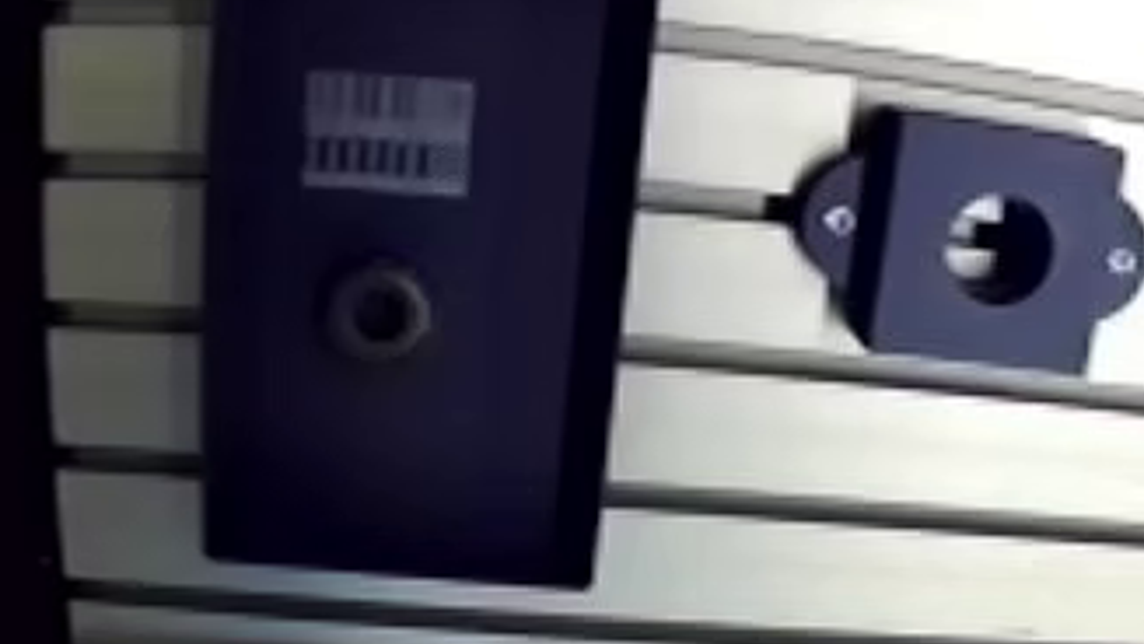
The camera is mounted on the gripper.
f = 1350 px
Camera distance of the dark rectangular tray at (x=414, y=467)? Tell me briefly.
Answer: Approximately 43.1 cm.
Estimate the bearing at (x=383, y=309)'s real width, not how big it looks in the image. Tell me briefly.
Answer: 3.2 cm wide.
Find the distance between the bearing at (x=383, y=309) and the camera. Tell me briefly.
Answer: The depth is 40.8 cm.
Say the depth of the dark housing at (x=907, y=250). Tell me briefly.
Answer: That's 39.0 cm.
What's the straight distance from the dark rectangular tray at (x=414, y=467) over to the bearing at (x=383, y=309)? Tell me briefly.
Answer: approx 5.3 cm
